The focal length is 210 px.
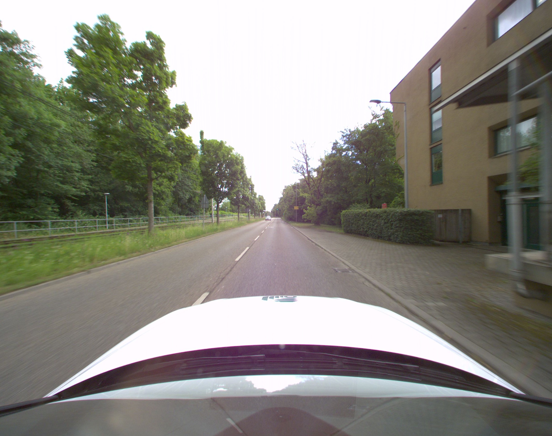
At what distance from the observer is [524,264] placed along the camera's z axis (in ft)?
10.4

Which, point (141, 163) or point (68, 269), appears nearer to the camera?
point (68, 269)

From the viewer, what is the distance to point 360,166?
22.9 meters

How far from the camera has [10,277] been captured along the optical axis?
470cm

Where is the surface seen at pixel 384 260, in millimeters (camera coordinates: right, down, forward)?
(3532, 1381, 7003)

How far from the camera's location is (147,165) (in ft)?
35.1

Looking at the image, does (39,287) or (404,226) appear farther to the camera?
(404,226)

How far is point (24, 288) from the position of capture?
432 cm

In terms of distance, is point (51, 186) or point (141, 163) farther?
point (51, 186)

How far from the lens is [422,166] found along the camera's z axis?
1579 cm

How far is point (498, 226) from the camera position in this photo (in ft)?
35.7

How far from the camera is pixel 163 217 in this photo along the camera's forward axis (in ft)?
120

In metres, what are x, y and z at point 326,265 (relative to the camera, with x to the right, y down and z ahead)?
(1.55, 1.44, 6.59)

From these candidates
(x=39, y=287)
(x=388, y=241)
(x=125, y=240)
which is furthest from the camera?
(x=388, y=241)

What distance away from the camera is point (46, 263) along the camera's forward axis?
5748 millimetres

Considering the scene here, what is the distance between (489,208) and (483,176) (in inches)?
67.5

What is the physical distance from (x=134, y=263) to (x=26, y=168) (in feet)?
72.3

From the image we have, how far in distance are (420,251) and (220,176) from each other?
70.2 ft

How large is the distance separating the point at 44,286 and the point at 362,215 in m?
14.7

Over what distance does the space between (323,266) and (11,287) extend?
23.2 ft

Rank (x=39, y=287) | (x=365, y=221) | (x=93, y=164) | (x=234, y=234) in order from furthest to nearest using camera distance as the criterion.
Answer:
(x=93, y=164), (x=234, y=234), (x=365, y=221), (x=39, y=287)

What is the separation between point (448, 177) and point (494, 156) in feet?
9.55

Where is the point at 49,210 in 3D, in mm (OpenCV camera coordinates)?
(-19820, -628, 18636)
